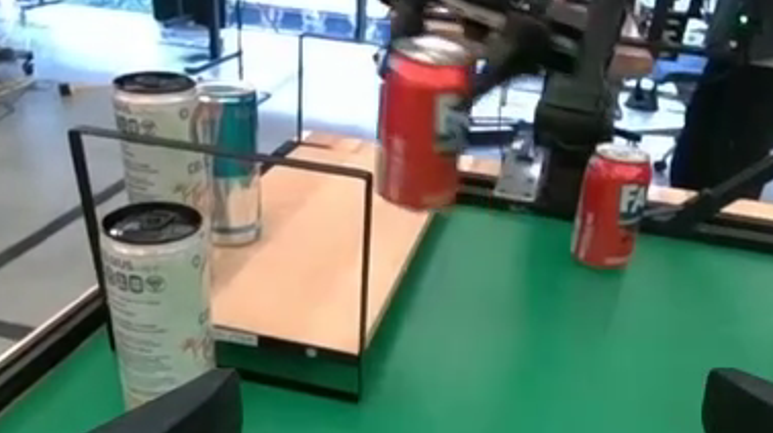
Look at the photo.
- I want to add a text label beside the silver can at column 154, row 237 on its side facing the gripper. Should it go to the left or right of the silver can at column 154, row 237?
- right
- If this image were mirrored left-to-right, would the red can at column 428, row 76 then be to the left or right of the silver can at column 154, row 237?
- left
